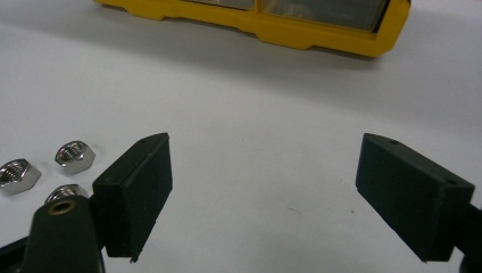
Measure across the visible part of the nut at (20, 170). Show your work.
True span ≈ 2.2 cm
Edge pixels: (20, 159), (20, 191)
Span in pixels = 191 - 159 = 32 px
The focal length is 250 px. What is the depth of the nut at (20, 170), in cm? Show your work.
Distance = focal length × true span / span in pixels = 250 × 2.2 / 32 = 17.2 cm
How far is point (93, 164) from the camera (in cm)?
18.2
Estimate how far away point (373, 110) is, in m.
0.201
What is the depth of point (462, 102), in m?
0.202
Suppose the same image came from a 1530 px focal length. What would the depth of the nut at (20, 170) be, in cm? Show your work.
Distance = focal length × true span / span in pixels = 1530 × 2.2 / 32 = 105.2 cm
